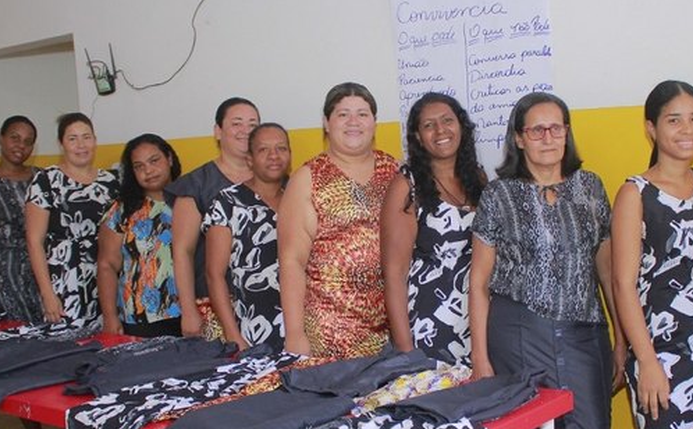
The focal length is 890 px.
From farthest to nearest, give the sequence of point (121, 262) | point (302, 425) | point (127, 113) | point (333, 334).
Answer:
point (127, 113) > point (121, 262) > point (333, 334) > point (302, 425)

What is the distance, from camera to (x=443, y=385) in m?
2.40

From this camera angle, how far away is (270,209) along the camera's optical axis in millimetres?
3460

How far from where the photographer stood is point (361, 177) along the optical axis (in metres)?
3.15

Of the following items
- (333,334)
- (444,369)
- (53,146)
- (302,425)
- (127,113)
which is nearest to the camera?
(302,425)

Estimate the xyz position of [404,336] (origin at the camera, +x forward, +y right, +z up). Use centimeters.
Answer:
(299, 20, -41)

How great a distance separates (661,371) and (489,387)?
2.04 feet

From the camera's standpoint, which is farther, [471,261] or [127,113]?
[127,113]

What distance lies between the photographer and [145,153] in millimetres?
3864

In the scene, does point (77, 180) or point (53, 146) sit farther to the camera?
point (53, 146)

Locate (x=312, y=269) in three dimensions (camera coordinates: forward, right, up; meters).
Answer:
(3.14, -0.12, -0.19)

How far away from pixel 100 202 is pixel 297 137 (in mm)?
980

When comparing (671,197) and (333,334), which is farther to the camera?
(333,334)

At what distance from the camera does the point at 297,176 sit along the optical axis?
3157 mm

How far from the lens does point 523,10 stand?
10.6 feet

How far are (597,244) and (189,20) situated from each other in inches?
103

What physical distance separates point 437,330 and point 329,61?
144cm

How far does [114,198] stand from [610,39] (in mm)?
2380

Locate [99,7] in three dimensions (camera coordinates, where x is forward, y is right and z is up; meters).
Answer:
(5.03, -1.34, 1.12)

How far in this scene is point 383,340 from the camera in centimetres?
320

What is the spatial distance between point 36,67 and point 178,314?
3.29 metres

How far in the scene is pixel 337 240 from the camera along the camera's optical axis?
122 inches

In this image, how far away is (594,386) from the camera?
2.71 m
